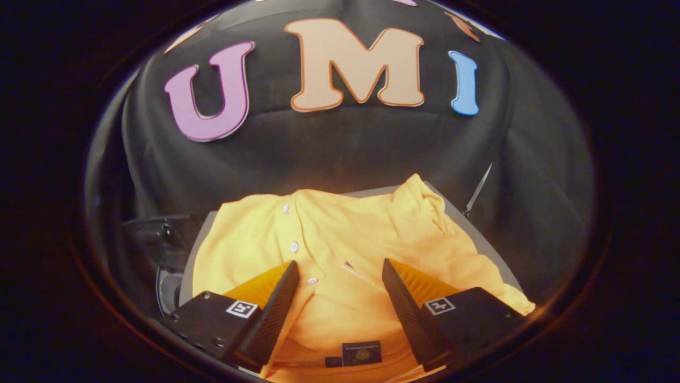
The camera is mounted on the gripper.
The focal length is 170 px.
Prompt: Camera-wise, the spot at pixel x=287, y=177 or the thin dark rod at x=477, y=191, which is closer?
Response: The spot at pixel x=287, y=177.

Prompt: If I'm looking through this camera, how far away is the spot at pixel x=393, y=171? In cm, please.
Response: Somewhere near 53.9 cm.

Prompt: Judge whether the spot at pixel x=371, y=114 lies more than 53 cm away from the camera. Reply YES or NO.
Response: NO

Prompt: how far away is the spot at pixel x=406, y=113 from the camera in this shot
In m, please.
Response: The camera is 0.405 m from the spot at pixel x=406, y=113.

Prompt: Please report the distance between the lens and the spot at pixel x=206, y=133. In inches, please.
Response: Its depth is about 12.8 in.

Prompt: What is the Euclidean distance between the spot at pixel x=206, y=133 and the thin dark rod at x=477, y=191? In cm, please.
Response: Just about 121.7 cm.

